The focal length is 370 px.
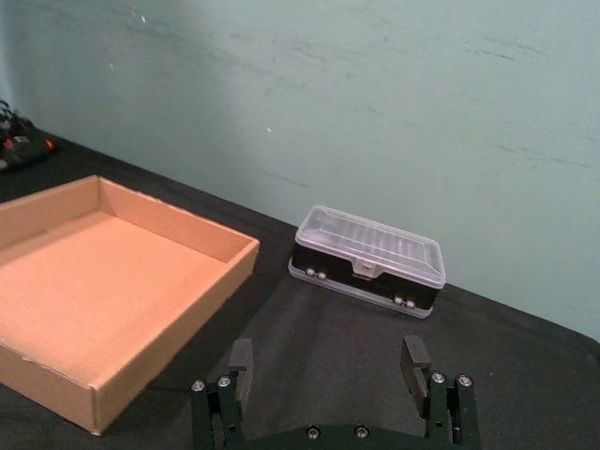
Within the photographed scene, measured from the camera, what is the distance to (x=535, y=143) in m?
0.584

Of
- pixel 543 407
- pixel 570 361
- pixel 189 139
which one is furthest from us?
pixel 189 139

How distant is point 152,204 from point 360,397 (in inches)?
10.81

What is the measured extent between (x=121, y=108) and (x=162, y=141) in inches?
5.04

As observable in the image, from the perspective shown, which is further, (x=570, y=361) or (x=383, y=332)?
(x=570, y=361)

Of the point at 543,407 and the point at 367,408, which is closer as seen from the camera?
the point at 367,408

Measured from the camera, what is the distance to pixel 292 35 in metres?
0.658

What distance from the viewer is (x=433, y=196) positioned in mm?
673

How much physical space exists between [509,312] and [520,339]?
1.76 inches

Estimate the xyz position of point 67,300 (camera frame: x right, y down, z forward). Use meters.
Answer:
(-0.183, 0.059, 0.289)

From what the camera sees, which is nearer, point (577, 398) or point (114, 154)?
point (577, 398)

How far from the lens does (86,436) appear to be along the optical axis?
208mm

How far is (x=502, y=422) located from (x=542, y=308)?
0.485 metres

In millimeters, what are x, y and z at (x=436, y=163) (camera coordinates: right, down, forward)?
(242, -110, 650)

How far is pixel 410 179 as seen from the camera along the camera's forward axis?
2.222ft

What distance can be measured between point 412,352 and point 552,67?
1.925 ft

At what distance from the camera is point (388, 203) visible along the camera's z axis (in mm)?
709

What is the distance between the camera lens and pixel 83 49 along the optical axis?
83.3 cm

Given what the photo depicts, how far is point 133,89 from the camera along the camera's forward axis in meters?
0.823

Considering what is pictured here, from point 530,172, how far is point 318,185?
371 mm

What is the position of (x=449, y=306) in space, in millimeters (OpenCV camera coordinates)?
(168, 90, 411)

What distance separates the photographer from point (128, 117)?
2.809 feet

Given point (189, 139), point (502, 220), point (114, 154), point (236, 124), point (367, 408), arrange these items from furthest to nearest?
point (114, 154) → point (189, 139) → point (236, 124) → point (502, 220) → point (367, 408)
